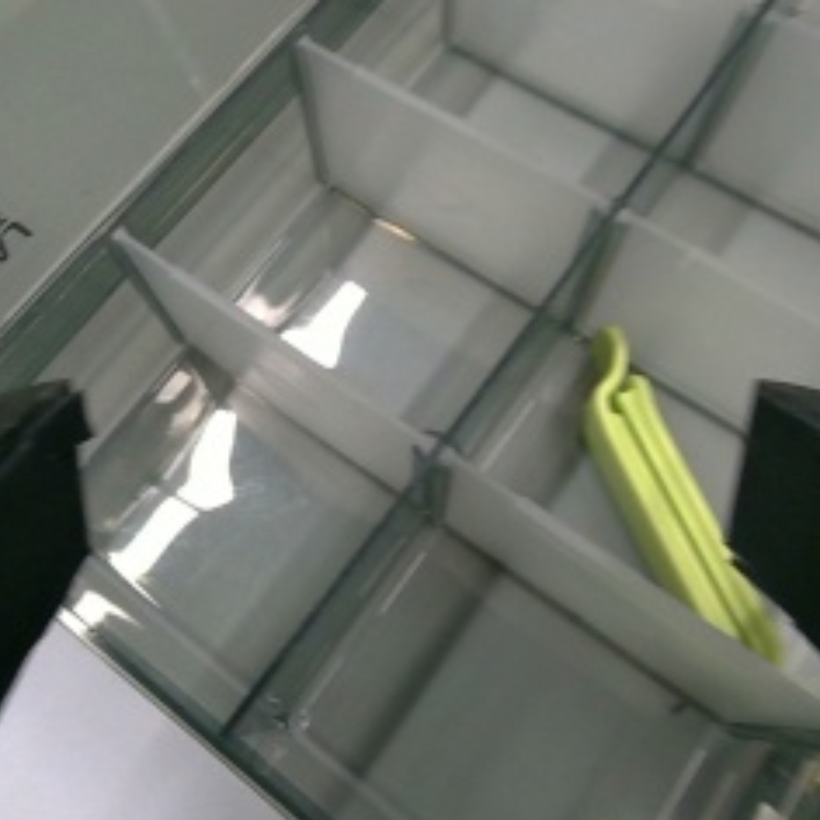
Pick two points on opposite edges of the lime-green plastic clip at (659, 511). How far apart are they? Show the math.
Real size ≈ 1.4 cm
Edges: (629, 527), (700, 490)
Apparent size = √((700 - 629)² + (527 - 490)²) = 80 px
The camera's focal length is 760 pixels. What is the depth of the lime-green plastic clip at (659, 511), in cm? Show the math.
Depth = focal length · real size / apparent size = 760 · 1.4 / 80 = 13.3 cm
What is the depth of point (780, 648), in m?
0.124
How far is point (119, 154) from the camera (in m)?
0.179
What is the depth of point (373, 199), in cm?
16.2
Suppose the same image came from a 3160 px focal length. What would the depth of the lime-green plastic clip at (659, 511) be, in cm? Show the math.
Depth = focal length · real size / apparent size = 3160 · 1.4 / 80 = 55.3 cm
